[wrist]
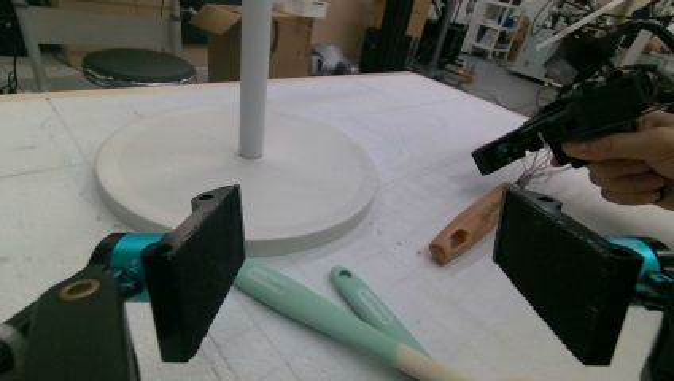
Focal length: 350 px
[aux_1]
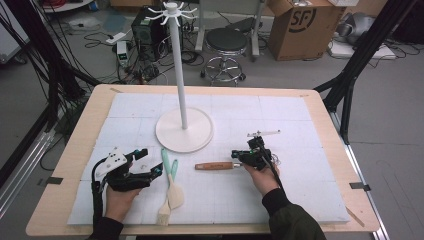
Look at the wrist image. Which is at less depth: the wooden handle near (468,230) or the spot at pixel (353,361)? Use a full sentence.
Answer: Of the wooden handle near (468,230) and the spot at pixel (353,361), the one in front from the camera's view is the spot at pixel (353,361).
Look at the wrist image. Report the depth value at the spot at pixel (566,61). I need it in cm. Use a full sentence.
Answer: The picture puts the spot at pixel (566,61) at a depth of 28.0 centimeters.
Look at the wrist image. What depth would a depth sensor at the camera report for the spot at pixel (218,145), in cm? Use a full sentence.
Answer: The camera sees the spot at pixel (218,145) at a depth of 28.3 centimeters.
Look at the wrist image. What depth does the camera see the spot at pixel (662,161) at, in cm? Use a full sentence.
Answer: The range from the camera to the spot at pixel (662,161) is 25.5 centimeters.
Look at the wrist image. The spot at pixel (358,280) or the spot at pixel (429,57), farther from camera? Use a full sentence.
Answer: Of the spot at pixel (358,280) and the spot at pixel (429,57), the more remote from the camera is the spot at pixel (429,57).
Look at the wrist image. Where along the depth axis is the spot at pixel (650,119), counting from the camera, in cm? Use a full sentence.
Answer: The estimated depth of the spot at pixel (650,119) from the camera is 26.7 centimeters.
